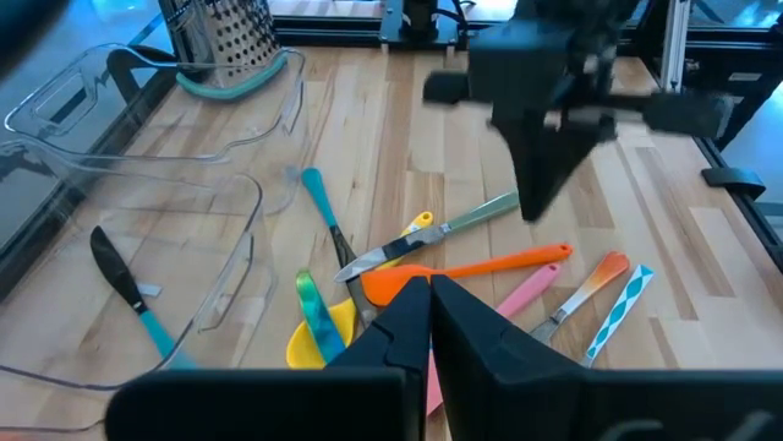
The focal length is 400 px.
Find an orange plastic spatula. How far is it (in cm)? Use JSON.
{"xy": [384, 282], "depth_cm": 35.2}
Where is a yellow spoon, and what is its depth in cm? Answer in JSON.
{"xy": [302, 354], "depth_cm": 31.0}
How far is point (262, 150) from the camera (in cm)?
48.7
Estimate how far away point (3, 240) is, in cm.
37.6
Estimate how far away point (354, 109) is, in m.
0.540
